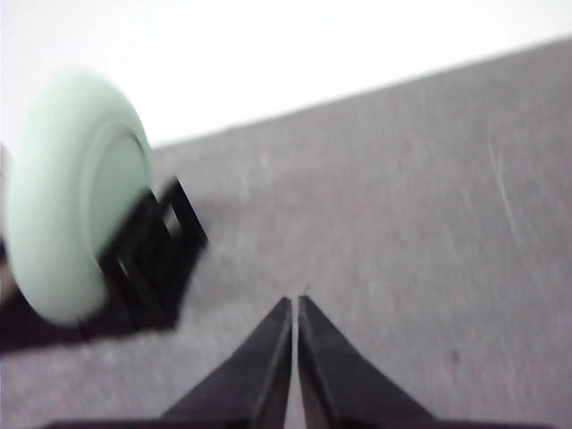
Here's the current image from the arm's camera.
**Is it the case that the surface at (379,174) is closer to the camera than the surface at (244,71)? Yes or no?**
yes

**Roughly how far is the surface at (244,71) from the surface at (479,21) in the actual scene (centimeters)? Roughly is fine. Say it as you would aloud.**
thirty-eight centimetres

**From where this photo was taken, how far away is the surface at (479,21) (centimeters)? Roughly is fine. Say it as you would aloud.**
sixty-two centimetres

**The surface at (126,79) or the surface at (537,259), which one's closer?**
the surface at (537,259)

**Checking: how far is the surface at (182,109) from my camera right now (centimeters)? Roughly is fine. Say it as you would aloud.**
seventy-three centimetres

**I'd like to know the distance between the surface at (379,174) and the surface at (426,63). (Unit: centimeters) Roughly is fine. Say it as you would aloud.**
thirty-two centimetres

